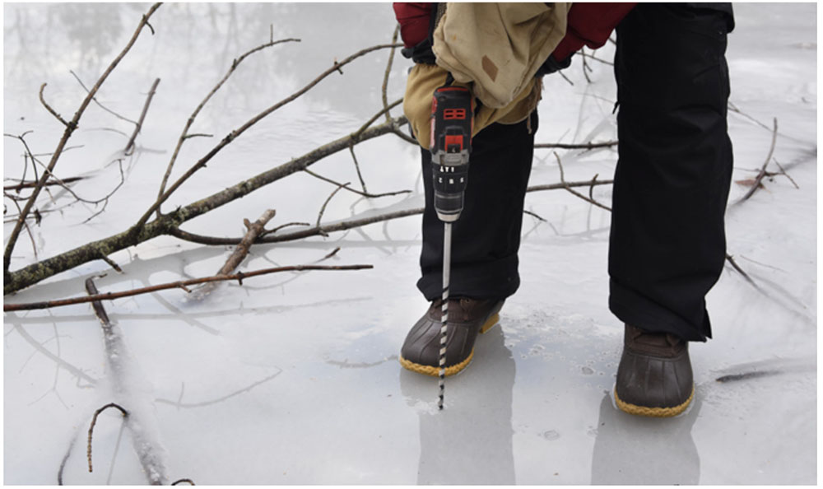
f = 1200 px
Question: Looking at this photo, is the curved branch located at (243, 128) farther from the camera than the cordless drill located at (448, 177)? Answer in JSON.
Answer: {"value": true}

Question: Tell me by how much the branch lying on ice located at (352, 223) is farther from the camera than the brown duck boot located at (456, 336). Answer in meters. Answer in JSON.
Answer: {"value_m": 0.37}

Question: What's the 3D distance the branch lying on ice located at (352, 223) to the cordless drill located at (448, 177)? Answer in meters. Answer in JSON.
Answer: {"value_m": 0.56}

